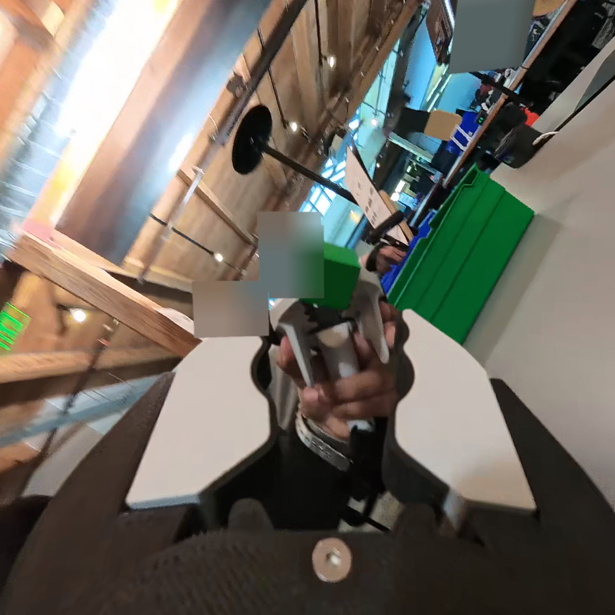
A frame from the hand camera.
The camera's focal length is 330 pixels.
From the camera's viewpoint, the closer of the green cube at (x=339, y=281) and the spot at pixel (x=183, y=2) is the green cube at (x=339, y=281).
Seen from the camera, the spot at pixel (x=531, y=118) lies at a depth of 1.99 m.
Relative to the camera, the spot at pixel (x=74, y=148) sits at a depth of 2.30 m.
